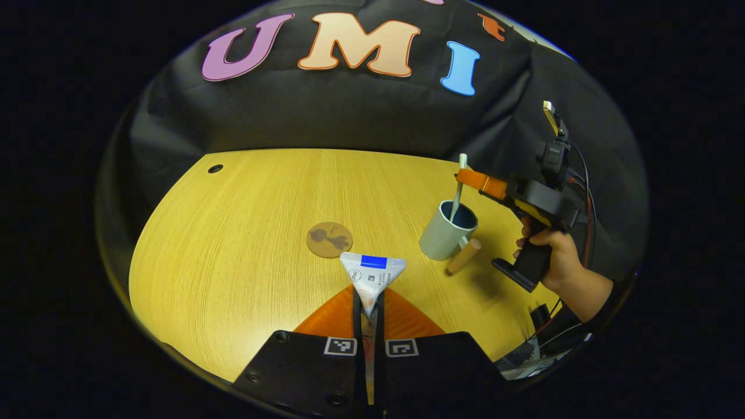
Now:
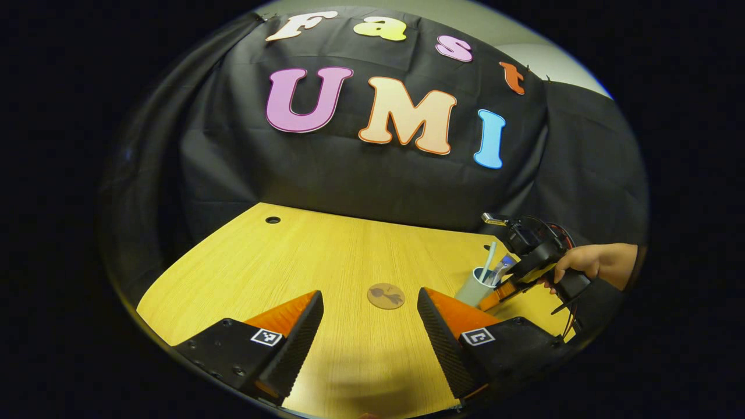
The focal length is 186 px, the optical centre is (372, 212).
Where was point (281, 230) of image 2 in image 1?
[223, 177]
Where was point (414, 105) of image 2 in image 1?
[367, 32]
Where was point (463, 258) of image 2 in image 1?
[428, 188]
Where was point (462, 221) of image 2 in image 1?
[430, 145]
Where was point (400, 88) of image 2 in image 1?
[350, 19]
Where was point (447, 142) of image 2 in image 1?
[407, 66]
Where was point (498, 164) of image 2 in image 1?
[470, 91]
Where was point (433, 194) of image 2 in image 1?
[392, 118]
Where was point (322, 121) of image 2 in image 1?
[257, 60]
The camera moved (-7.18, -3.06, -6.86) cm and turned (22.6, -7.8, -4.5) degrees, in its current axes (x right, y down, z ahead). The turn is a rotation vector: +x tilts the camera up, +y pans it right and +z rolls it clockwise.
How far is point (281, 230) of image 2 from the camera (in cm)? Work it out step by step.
Match in image 1: (223, 177)
Lens distortion: too large to triangulate
Estimated depth ≈ 51.9 cm
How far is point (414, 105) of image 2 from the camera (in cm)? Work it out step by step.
Match in image 1: (367, 32)
Lens distortion: too large to triangulate
Estimated depth ≈ 54.1 cm
